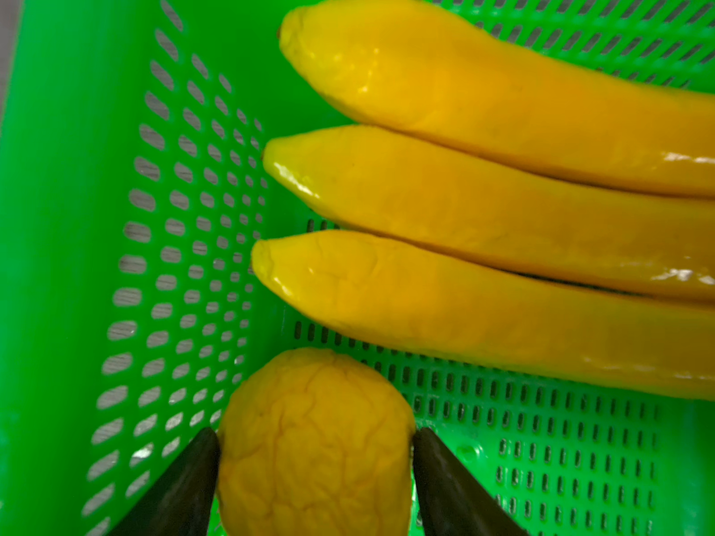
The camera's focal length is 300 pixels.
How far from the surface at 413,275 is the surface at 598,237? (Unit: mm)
65mm
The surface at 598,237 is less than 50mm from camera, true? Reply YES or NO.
NO
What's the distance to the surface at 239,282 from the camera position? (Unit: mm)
113mm
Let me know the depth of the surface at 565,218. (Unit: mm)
109mm
